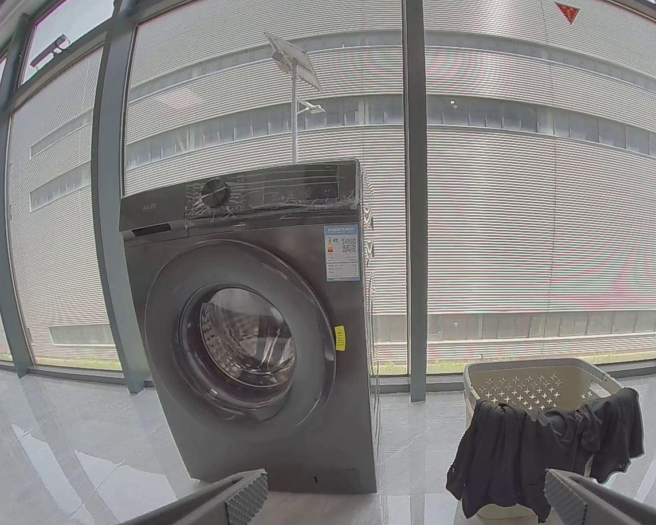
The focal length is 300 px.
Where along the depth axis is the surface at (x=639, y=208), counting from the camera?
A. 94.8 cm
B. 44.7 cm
A.
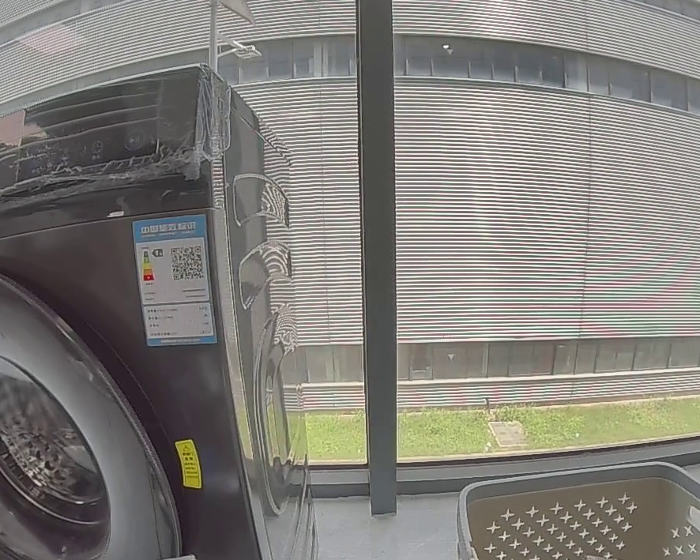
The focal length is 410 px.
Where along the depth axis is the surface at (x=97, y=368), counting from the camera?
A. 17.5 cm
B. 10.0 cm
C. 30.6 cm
C.
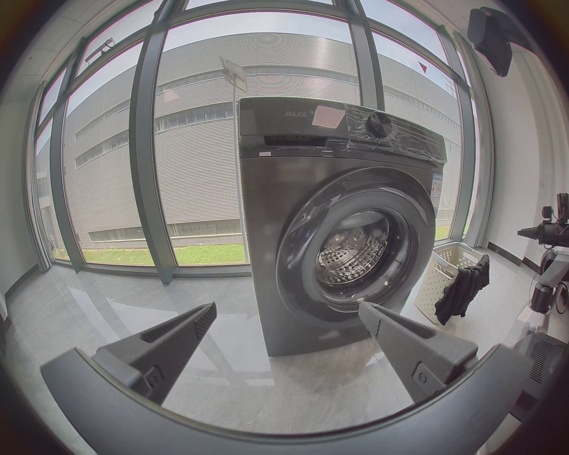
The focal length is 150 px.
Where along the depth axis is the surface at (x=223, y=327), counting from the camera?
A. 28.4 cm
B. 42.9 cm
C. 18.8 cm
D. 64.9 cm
D.
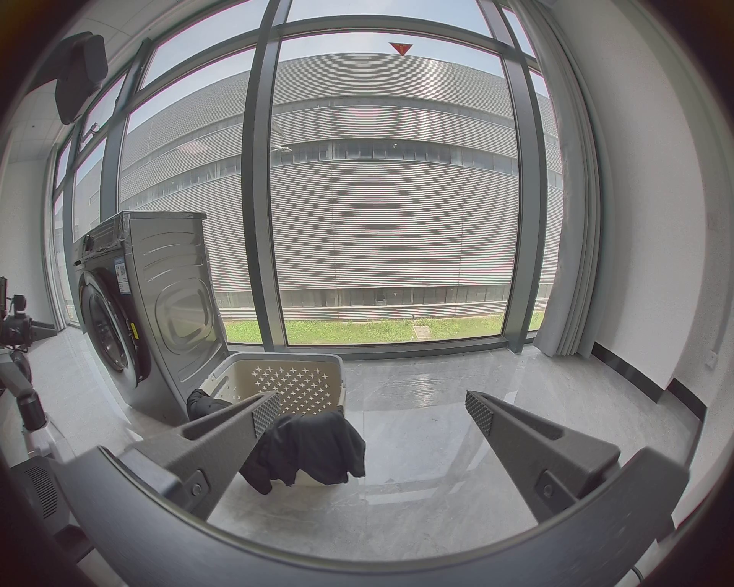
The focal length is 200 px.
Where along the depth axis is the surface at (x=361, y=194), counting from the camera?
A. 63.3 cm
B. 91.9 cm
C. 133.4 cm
B.
